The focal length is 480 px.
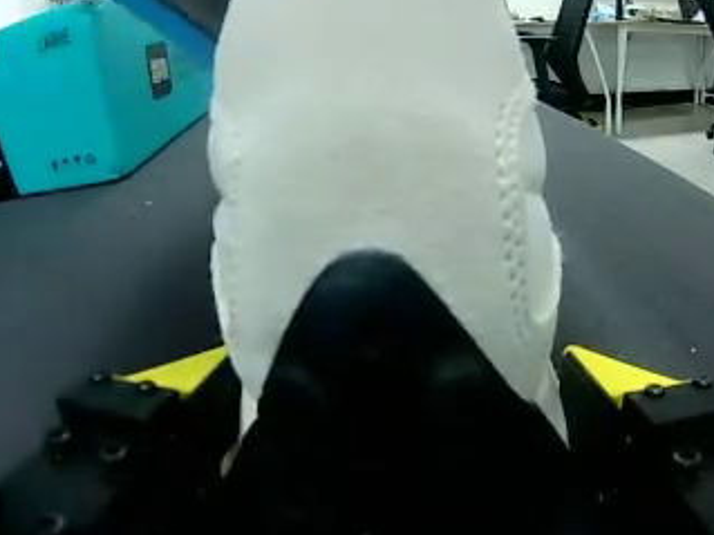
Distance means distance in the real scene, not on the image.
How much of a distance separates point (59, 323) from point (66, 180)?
23.3cm

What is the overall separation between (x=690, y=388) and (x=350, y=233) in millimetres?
71

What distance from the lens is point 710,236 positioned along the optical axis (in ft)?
0.599

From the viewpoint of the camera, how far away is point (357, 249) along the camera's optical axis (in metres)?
0.067

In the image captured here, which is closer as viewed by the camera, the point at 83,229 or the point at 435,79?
the point at 435,79

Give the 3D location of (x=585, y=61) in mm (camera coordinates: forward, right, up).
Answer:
(2680, 1533, 1347)

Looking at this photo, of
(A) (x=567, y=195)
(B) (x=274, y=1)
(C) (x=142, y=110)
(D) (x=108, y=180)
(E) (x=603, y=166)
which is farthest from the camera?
(C) (x=142, y=110)

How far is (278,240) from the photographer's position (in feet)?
0.226

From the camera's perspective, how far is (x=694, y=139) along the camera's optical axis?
2372 mm

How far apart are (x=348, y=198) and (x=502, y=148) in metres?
0.024

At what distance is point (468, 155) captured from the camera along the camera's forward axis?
0.212 ft

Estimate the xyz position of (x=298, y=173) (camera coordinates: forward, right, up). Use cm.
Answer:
(6.6, -0.8, 1.3)

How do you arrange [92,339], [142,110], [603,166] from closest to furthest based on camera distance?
[92,339] < [603,166] < [142,110]

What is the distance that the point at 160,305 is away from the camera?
0.195 meters

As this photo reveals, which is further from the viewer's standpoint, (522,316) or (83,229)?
(83,229)

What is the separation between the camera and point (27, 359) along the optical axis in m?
0.165

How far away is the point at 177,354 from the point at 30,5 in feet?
13.537

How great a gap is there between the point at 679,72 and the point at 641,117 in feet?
1.947

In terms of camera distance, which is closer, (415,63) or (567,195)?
(415,63)

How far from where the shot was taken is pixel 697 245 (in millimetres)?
179

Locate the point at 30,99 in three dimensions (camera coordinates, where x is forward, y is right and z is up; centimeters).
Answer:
(32.0, -28.9, 13.0)

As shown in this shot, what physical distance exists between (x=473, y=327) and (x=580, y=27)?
7.410 ft

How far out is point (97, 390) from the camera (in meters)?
0.075
